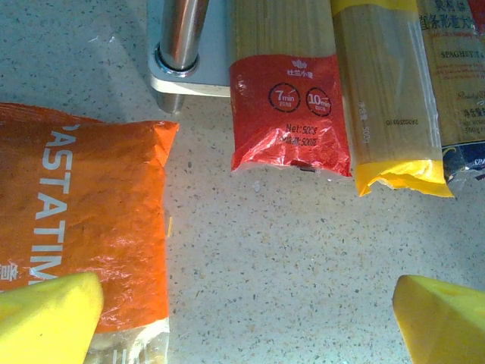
### Relative to my fingertips, how far to the side is the metal leg at x=184, y=15 (m)? Roughly is fine.
left 0.03 m

### Where is the orange bag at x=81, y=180 left-right relative to the gripper fingers, and how far (m)? Roughly is fine.
left 0.10 m

### wrist camera vertical offset from the gripper axis to the metal leg at x=184, y=15
I need it in m. Roughly is fine.
up 0.08 m

### Along the line the hand is pointing, how far ahead of the fingertips does the metal leg at x=184, y=15 lie (m)? Roughly is fine.
~0.11 m

